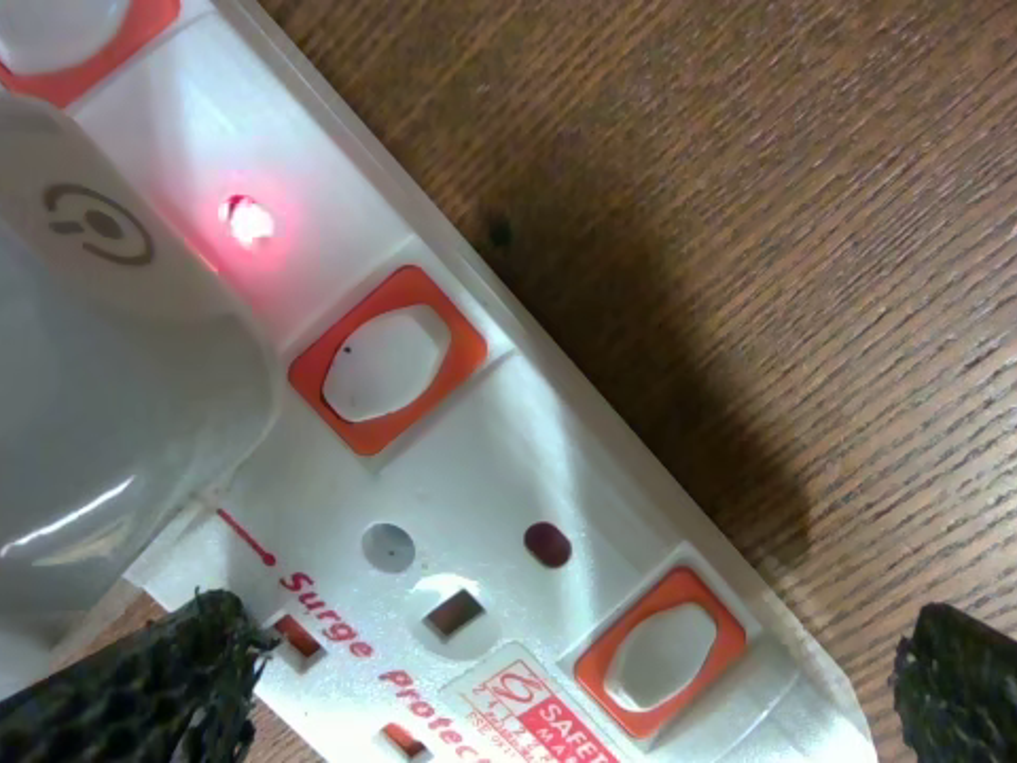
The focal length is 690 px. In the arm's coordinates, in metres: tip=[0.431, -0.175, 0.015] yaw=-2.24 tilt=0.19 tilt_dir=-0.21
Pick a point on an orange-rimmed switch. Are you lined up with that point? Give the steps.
Orange-rimmed switch: at (672, 643)
Spot straight below the gripper: (583, 631)
Gap right in the image ~ 0.013 m
Gap up in the image ~ -0.001 m
Image right, in the arm's axes = (cos(yaw), sin(yaw)) = (cos(-2.24), sin(-2.24)) = (-0.620, -0.784)
Image up, in the arm's axes = (-sin(yaw), cos(yaw)) = (0.784, -0.620)
Move = gap right * image right + gap up * image up = 0.013 * (-0.620, -0.784) + (-0.001) * (0.784, -0.620) = (-0.009, -0.010) m
Goal = tip + move = (0.431, -0.175) + (-0.009, -0.010) = (0.422, -0.185) m
Distance to move = sqrt((-0.009)**2 + (-0.010)**2) = 0.013 m
Lined up (within 0.02 m)? 0.013 < 0.02, so yes
